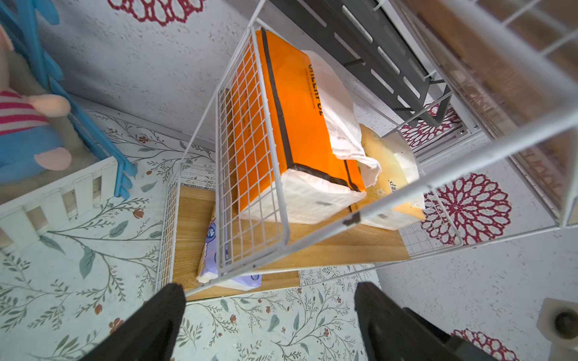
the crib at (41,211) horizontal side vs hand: Left
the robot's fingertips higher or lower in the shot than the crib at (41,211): Lower
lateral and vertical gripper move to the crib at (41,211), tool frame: Left by 0.264 m and down by 0.045 m
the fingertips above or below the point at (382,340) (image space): Above
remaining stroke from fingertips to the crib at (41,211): 0.125 m
